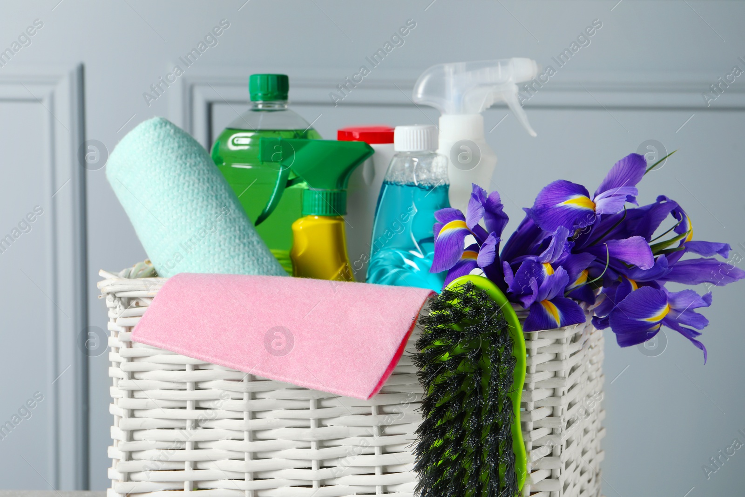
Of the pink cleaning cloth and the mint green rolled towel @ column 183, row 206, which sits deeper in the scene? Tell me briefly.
The mint green rolled towel, I'd say.

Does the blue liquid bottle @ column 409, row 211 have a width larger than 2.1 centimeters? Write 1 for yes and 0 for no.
1

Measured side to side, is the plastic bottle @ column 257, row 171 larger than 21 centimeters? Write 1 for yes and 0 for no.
0

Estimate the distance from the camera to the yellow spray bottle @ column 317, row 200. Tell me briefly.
Roughly 61.3 centimeters from the viewpoint.

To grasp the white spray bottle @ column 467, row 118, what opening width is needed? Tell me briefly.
9.4 centimeters

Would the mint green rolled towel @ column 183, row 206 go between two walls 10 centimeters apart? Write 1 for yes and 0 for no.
1

